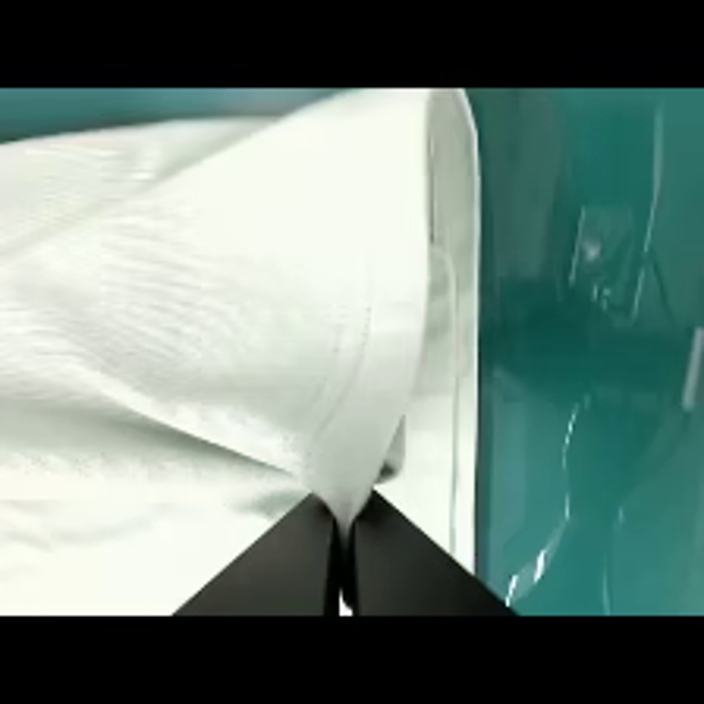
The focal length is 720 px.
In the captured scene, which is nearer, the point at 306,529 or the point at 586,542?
the point at 306,529

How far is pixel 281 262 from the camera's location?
21.8 centimetres

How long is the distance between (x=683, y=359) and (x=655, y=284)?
0.02 meters

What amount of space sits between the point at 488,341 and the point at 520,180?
0.05 m

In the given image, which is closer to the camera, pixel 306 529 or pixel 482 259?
pixel 306 529

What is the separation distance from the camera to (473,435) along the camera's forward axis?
0.737 ft

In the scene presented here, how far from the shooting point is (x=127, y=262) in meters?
0.23

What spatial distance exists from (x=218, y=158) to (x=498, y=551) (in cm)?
15.3

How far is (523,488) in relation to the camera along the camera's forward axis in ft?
0.75

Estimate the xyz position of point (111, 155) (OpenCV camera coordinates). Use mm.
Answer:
(-60, -73, 223)

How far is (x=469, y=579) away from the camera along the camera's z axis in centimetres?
11.7

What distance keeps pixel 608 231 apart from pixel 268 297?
0.10 meters

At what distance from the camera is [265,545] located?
0.13 metres

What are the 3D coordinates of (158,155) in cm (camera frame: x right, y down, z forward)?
(-4.5, -7.2, 22.0)

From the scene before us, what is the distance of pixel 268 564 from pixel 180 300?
0.12 m

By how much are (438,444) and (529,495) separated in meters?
0.03

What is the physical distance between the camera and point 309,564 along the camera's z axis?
12.1 cm

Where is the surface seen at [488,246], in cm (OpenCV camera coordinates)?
(5.3, -4.2, 20.9)

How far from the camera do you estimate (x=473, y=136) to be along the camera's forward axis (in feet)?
0.65

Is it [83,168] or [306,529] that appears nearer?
[306,529]

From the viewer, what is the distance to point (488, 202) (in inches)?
8.10
